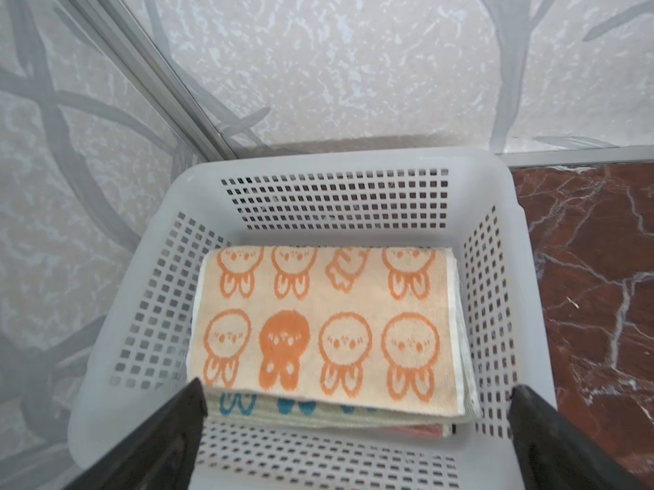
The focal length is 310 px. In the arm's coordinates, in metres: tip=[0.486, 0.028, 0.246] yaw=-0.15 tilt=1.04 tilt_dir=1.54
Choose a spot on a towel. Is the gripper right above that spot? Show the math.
Towel: at (318, 324)
Spot straight below the gripper: (400, 427)
Error right in the picture: about -0.069 m
Error up in the picture: about 0.078 m
Picture right, in the arm's axes = (cos(yaw), sin(yaw)) = (cos(-0.15), sin(-0.15)) = (0.989, -0.149)
Picture up, in the arm's axes = (-sin(yaw), cos(yaw)) = (0.149, 0.989)
Move = error right * picture right + error up * picture up = -0.069 * (0.989, -0.149) + 0.078 * (0.149, 0.989) = (-0.057, 0.087) m
Target = tip + move = (0.486, 0.028) + (-0.057, 0.087) = (0.429, 0.115) m
Distance to move = sqrt((-0.057)^2 + 0.087^2) = 0.104 m
Lined up (within 0.02 m)? 0.104 >= 0.02, so no
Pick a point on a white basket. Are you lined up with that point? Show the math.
White basket: at (405, 196)
Spot straight below the gripper: (400, 427)
Error right in the picture: about 0.024 m
Error up in the picture: about 0.193 m
Picture right, in the arm's axes = (cos(yaw), sin(yaw)) = (cos(-0.15), sin(-0.15)) = (0.989, -0.149)
Picture up, in the arm's axes = (-sin(yaw), cos(yaw)) = (0.149, 0.989)
Move = error right * picture right + error up * picture up = 0.024 * (0.989, -0.149) + 0.193 * (0.149, 0.989) = (0.052, 0.187) m
Target = tip + move = (0.486, 0.028) + (0.052, 0.187) = (0.538, 0.215) m
Distance to move = sqrt(0.052^2 + 0.187^2) = 0.194 m
Lined up (within 0.02 m)? 0.194 >= 0.02, so no
